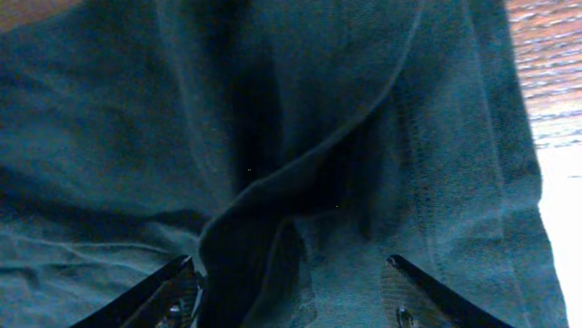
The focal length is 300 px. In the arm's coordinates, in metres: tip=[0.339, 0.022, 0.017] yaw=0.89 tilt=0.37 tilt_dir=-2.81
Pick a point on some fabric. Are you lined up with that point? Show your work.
Fabric: pixel (285, 138)
Going straight down, the gripper lands at: (308, 236)
Error right in the image ≈ -0.009 m
Error up in the image ≈ 0.039 m
Image right, in the arm's axes = (cos(yaw), sin(yaw)) = (cos(0.89), sin(0.89)) = (0.629, 0.777)
Image up, in the arm's axes = (-sin(yaw), cos(yaw)) = (-0.777, 0.629)
Move = error right × image right + error up × image up = -0.009 × (0.629, 0.777) + 0.039 × (-0.777, 0.629) = (-0.036, 0.018) m
Target = tip + move = (0.339, 0.022) + (-0.036, 0.018) = (0.303, 0.040) m
Length of the move = √((-0.036)² + 0.018²) = 0.040 m
Lined up (within 0.02 m)? 0.040 ≥ 0.02, so no
